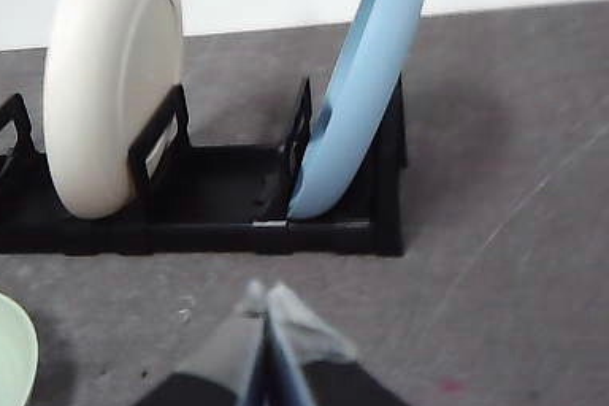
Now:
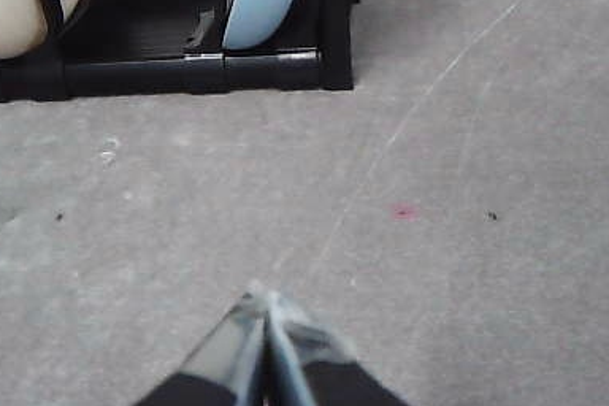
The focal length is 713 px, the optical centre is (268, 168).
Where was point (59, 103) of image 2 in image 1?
[141, 258]
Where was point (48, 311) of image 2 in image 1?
out of view
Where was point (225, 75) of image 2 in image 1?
[289, 239]
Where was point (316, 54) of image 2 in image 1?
[370, 223]
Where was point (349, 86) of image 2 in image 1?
[399, 253]
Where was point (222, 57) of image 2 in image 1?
[286, 224]
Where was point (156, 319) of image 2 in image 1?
out of view
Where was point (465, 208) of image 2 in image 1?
[506, 385]
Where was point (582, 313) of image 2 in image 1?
out of view
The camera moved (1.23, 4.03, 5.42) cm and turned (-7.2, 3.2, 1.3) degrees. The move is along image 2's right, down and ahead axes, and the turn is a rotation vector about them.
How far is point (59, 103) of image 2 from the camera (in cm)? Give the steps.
In image 1: (141, 258)
Lens distortion: small
With the camera's turn undone = (141, 258) rotated by (7.2, -3.2, -1.3) degrees = (102, 172)
Parallax in y = 172 - 103 = 69 px
Pixels from centre = 172 - 168 = 4 px
Depth = (focal length * move down - pixels from centre * move ahead) / parallax = (713 * 4.03 - 4 * 5.42) / 69 = (2873.39 - 21.68) / 69 = 2851.71 / 69 = 41.3 cm
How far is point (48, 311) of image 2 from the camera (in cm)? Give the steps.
In image 1: out of view, so can't triangulate
Depth by eye ≈ 28.8 cm
